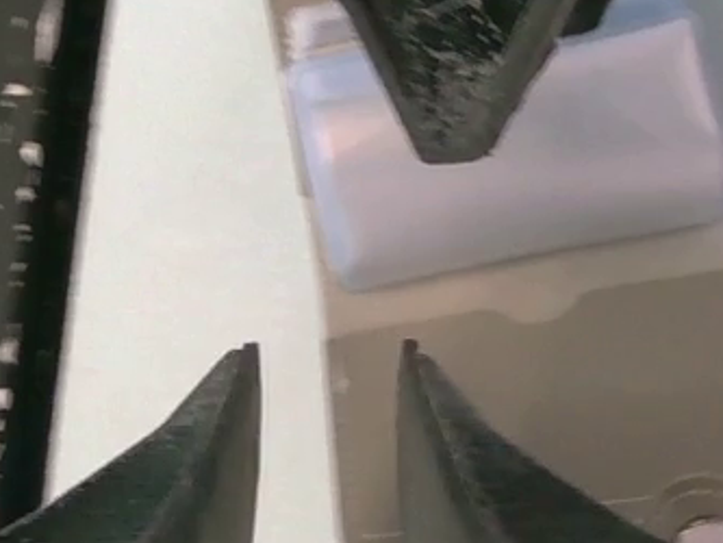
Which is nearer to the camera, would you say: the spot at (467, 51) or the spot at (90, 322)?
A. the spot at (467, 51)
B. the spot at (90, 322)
A. the spot at (467, 51)
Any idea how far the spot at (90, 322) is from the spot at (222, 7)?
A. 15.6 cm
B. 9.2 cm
B. 9.2 cm
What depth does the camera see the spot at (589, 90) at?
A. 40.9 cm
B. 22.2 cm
B. 22.2 cm
